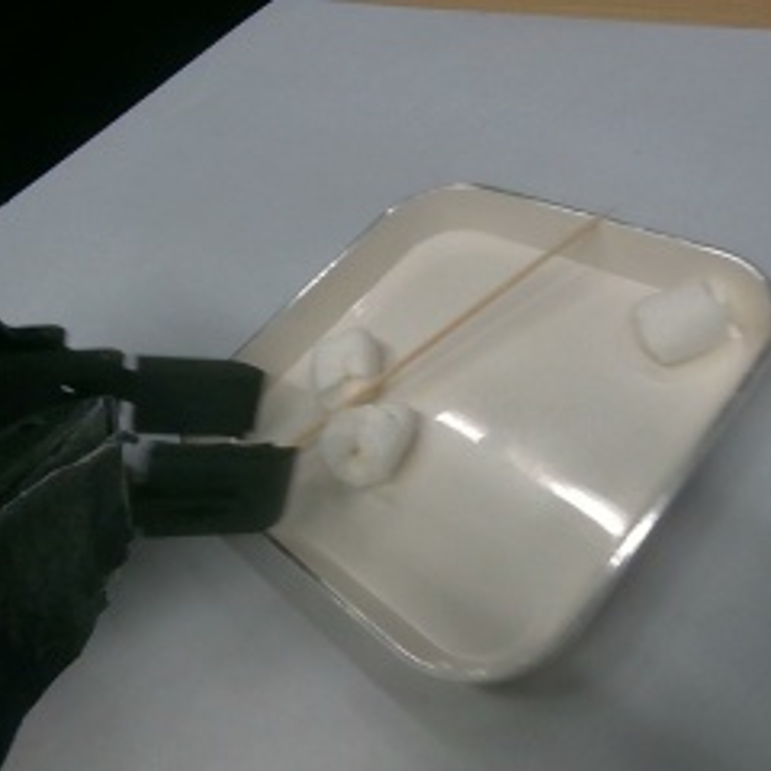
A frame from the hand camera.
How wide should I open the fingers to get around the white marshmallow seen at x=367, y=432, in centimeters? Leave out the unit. 2.9
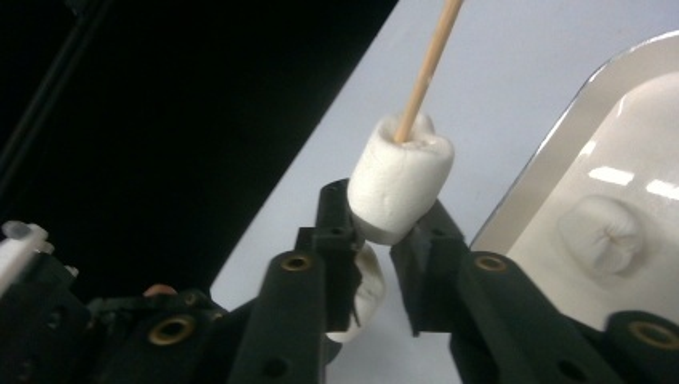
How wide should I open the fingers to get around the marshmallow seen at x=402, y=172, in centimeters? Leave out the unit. 2.1
